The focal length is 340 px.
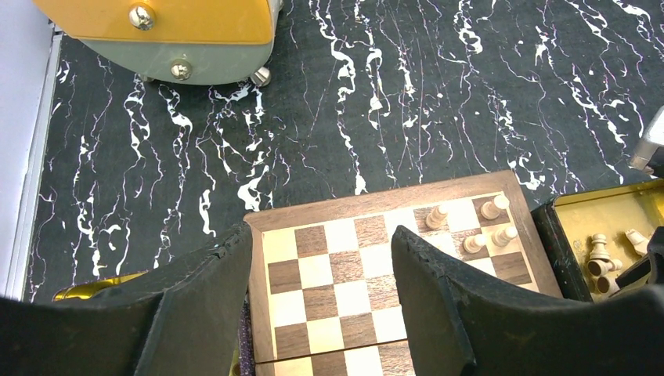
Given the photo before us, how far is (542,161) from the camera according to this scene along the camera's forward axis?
14.91 inches

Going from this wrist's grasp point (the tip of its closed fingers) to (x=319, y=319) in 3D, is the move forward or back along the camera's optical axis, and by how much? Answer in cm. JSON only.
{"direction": "forward", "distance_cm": 16.5}

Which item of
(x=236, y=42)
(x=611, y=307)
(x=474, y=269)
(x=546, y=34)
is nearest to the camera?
(x=611, y=307)

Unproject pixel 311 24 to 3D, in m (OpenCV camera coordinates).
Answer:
(-0.020, -0.230, 0.465)

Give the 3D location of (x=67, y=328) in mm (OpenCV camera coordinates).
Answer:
(-35, 19, 46)

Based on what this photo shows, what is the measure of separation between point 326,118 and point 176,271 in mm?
345

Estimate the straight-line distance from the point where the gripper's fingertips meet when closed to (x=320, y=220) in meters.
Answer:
0.198

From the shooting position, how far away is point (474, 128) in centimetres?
39.7

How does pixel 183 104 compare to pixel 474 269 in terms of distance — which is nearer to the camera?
pixel 474 269

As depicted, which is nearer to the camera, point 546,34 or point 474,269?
point 474,269

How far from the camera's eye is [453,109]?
408mm

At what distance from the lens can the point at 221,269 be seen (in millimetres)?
105

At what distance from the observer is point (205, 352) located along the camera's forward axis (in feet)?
0.301

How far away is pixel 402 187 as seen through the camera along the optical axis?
0.379m

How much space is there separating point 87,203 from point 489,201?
0.451 metres

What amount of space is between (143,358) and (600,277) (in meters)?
0.399

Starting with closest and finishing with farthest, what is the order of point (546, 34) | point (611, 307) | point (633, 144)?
point (611, 307)
point (633, 144)
point (546, 34)

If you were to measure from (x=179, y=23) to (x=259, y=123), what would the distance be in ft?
0.450

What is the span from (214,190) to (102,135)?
0.174 meters

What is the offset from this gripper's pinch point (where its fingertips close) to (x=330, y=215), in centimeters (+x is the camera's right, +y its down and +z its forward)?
(0.7, 0.7, 19.8)

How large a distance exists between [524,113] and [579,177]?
9.4 cm

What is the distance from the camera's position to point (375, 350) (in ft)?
0.994

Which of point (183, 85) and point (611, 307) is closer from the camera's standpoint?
point (611, 307)

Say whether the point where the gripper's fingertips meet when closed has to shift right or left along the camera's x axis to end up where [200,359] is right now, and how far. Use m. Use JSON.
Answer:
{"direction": "left", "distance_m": 0.031}

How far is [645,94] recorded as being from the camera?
398 mm

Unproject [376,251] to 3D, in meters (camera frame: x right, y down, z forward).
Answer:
(0.049, 0.059, 0.333)

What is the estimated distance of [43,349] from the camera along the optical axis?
44 millimetres
